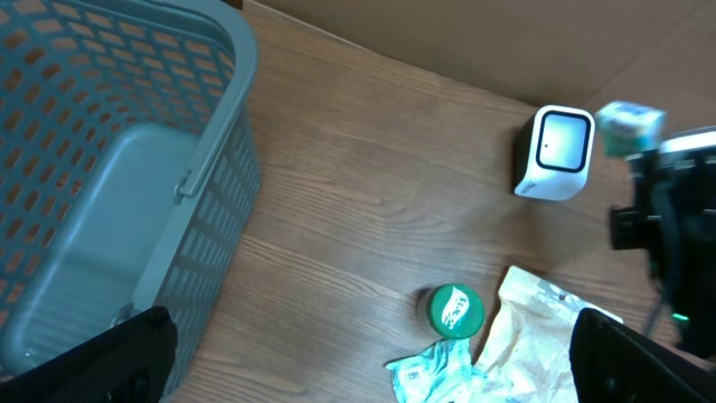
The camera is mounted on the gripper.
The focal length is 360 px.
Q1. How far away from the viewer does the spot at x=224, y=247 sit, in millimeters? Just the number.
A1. 440

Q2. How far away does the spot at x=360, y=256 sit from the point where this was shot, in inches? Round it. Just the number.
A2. 21

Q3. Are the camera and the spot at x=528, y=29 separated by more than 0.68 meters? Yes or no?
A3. No

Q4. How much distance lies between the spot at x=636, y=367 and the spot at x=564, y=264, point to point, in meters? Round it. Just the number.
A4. 0.54

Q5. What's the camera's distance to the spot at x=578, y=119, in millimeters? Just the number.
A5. 519

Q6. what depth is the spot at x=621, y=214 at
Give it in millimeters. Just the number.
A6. 353

